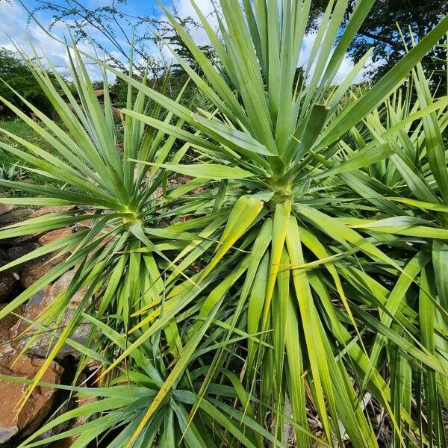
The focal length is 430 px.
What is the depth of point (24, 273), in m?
1.634
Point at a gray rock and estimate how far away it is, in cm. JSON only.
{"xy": [37, 310], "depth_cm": 142.1}
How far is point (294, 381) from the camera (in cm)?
67.1
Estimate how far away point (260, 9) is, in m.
0.707
